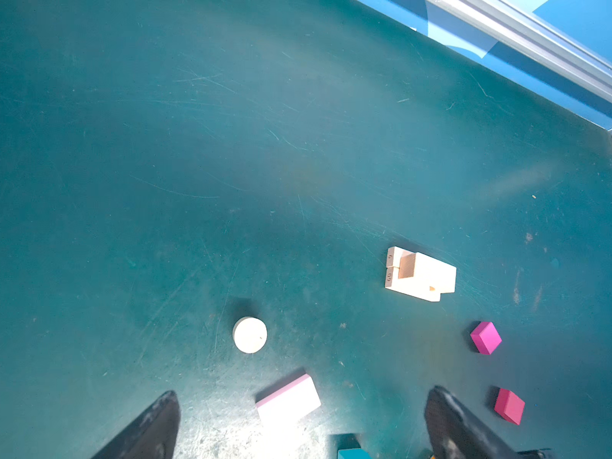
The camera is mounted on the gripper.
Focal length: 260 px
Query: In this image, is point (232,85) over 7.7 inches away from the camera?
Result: yes
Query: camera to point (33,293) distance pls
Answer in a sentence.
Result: From the viewpoint of this photo, point (33,293) is 8 inches away.
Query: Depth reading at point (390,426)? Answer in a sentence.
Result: Point (390,426) lies at roughly 11 inches from the camera.
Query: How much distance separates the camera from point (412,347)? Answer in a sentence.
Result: Relative to the camera, point (412,347) sits at a depth of 12 inches.
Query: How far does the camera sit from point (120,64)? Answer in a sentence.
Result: By my estimate, point (120,64) is 11 inches from the camera.
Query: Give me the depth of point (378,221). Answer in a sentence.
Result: In camera coordinates, point (378,221) has a depth of 13 inches.
